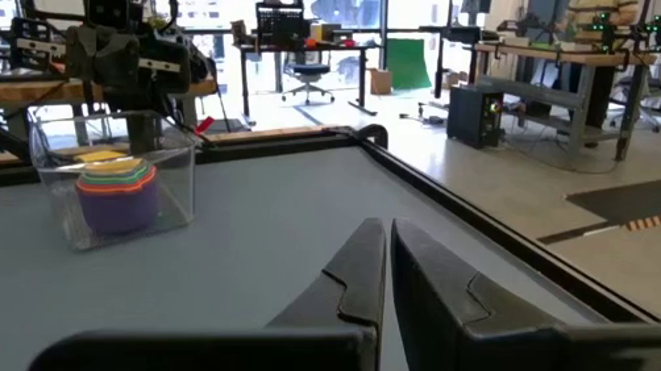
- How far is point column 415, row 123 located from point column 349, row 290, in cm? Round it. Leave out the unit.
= 465
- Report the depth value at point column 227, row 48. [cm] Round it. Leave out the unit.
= 435
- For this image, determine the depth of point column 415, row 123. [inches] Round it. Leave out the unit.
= 180
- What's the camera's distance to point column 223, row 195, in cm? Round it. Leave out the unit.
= 59
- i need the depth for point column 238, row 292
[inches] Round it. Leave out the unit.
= 15
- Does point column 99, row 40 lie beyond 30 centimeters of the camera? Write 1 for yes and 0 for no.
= 1
